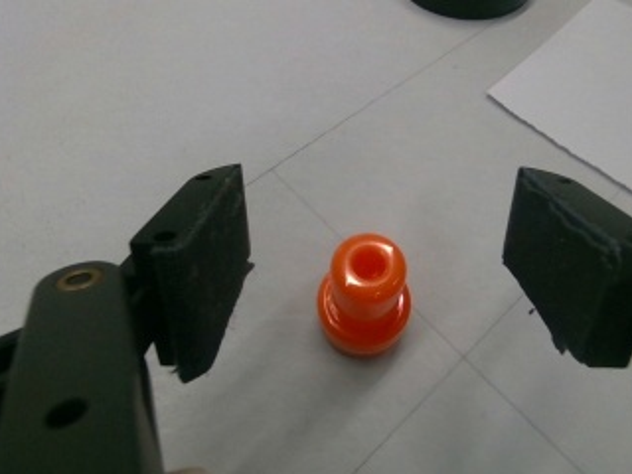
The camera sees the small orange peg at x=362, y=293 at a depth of 97 millimetres.
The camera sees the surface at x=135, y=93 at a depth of 180 millimetres.
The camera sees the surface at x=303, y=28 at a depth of 196 millimetres.
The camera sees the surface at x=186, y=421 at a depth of 116 millimetres.
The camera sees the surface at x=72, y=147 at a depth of 167 millimetres.
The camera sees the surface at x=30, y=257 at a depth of 144 millimetres.
